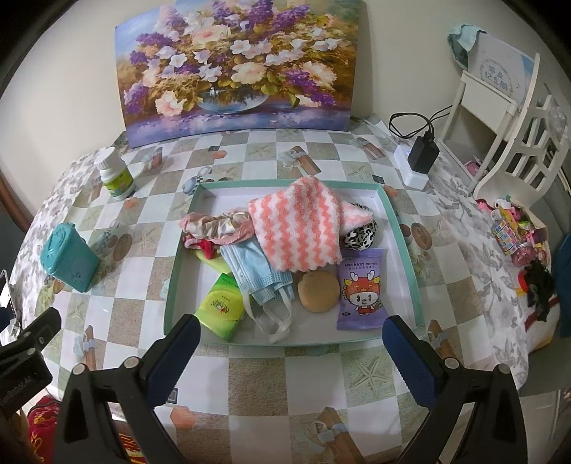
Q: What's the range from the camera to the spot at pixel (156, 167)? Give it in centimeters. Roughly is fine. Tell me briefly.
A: 39 cm or so.
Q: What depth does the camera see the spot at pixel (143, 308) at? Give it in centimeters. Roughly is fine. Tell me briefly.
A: It's about 24 cm away.
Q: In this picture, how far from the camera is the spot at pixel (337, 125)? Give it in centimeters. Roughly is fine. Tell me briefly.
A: Looks like 47 cm.
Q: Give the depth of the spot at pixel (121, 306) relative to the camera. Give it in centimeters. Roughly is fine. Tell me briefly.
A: Around 24 cm.
